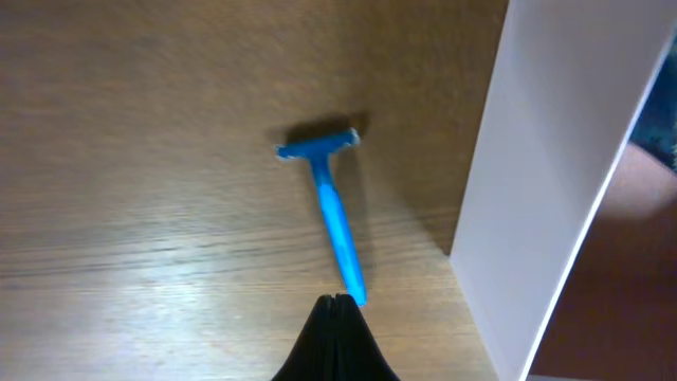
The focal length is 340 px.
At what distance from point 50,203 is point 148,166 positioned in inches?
2.91

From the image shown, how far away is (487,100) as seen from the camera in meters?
0.171

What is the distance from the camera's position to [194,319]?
245mm

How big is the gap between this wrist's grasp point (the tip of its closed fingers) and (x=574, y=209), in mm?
75

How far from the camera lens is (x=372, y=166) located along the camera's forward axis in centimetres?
19.0

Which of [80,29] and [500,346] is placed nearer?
[500,346]

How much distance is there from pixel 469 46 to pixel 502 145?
0.052 m

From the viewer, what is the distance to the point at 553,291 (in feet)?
0.348

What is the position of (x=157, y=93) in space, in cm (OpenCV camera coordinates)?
(-9.5, -5.1, 17.8)

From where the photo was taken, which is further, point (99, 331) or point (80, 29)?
point (99, 331)

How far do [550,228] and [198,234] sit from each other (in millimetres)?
189

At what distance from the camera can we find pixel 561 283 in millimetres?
104

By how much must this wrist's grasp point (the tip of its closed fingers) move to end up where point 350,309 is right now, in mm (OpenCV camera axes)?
(4, -6, -14)

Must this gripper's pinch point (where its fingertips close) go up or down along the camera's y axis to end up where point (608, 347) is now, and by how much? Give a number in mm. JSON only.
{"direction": "down", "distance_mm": 40}

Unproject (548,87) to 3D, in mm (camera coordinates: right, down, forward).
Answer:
(71, -35, 116)

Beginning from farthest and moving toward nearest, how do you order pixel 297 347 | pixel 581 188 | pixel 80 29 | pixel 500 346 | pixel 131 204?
pixel 131 204, pixel 80 29, pixel 500 346, pixel 581 188, pixel 297 347

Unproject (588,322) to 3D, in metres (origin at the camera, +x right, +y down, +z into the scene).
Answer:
(0.131, 0.069, 0.179)

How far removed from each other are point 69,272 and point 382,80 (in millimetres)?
242

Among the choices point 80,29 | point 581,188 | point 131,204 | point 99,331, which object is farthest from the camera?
point 99,331

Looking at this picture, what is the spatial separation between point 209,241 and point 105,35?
12.4 centimetres

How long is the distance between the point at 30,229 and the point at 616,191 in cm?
35.5

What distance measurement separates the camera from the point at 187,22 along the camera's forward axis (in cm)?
16.3

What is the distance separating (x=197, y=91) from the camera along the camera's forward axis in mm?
177

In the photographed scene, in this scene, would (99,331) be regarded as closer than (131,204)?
No

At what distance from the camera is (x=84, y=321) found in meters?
0.252

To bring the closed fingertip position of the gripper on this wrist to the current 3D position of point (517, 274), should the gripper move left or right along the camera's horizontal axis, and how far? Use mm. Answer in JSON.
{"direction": "right", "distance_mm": 68}

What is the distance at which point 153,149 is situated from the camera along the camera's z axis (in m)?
0.192
